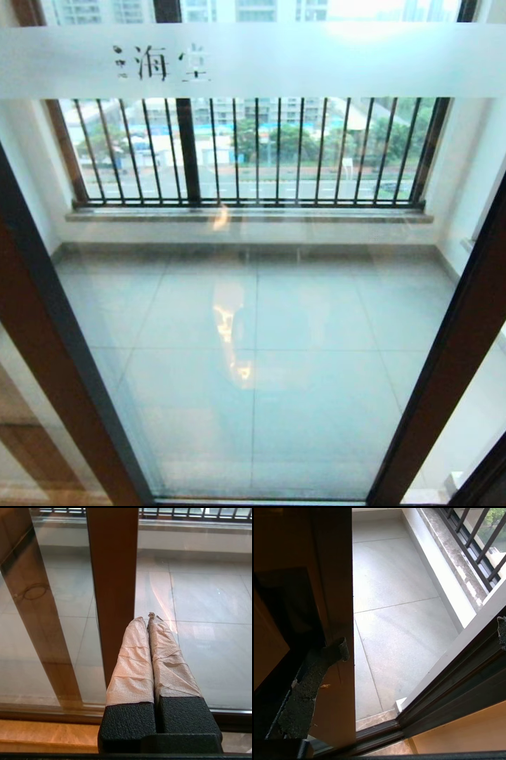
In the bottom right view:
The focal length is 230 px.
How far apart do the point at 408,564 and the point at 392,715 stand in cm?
104.2

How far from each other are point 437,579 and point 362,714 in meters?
0.99

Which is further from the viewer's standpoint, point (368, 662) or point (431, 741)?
point (368, 662)

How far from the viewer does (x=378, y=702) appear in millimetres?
1176

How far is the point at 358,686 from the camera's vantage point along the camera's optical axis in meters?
1.20

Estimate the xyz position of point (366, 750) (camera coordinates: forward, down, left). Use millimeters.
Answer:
(1034, 537, 61)

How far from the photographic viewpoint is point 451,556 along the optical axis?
4.333ft

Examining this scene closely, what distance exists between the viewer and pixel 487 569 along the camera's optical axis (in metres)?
1.24

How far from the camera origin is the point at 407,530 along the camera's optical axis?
5.722 ft

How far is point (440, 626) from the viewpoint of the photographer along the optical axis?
1423 millimetres

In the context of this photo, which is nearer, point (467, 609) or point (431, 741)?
point (431, 741)

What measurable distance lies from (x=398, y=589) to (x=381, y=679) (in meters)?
0.63

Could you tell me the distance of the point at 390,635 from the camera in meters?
1.35

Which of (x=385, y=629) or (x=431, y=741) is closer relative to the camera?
(x=431, y=741)

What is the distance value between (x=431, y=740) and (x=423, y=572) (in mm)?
1151

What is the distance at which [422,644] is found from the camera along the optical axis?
4.438ft

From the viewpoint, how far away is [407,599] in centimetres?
147.8

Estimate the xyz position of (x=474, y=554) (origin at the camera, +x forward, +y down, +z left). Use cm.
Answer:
(130.7, -47.9, -57.6)

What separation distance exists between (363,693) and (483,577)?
3.063 feet

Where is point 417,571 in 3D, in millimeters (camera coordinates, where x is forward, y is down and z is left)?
(1591, -448, -271)

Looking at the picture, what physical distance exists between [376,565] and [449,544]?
0.50 m
